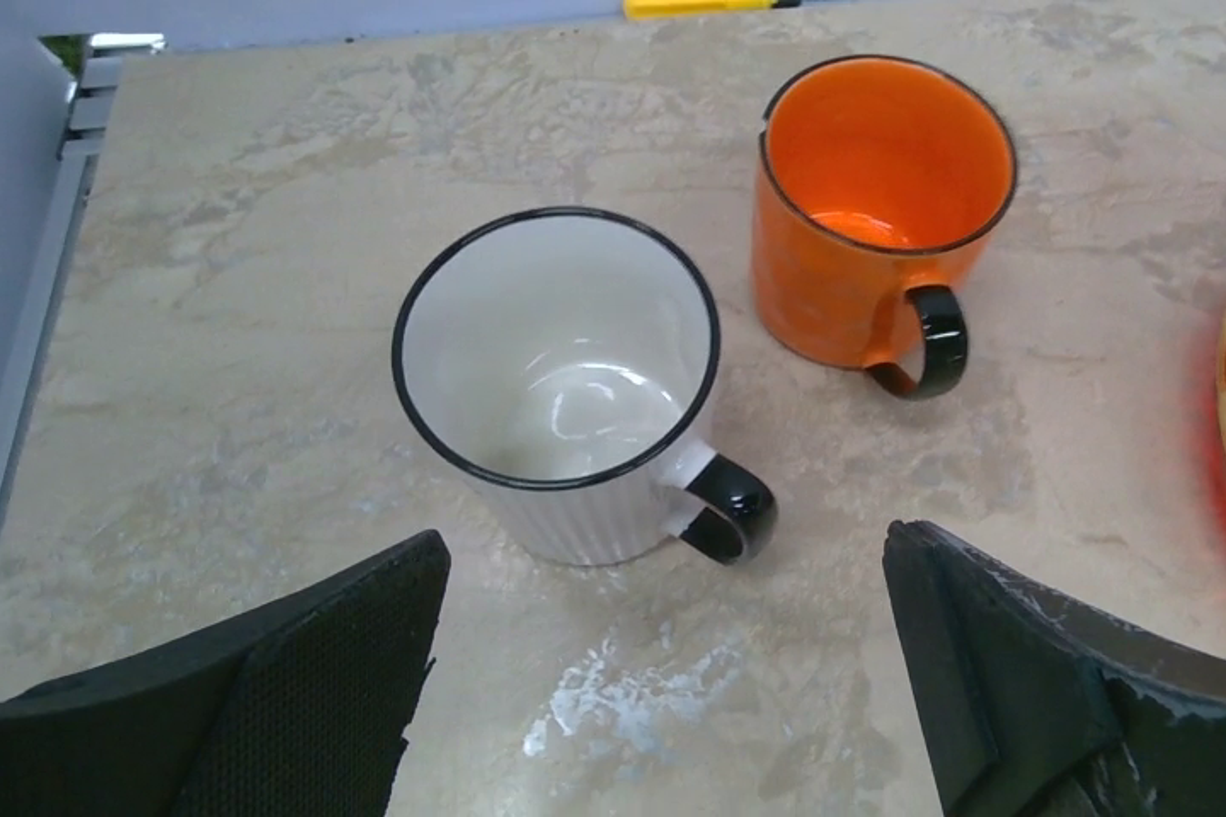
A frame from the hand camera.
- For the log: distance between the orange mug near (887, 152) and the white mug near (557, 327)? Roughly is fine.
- Approximately 15 centimeters.
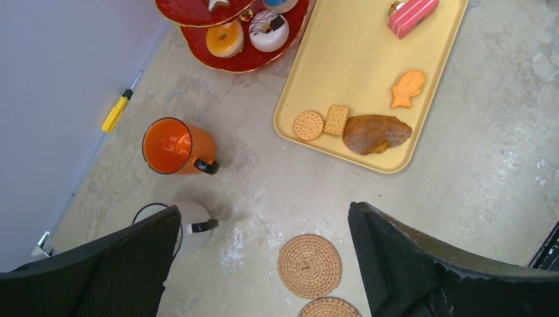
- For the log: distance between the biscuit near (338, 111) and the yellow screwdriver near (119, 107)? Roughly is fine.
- Approximately 43 centimeters.
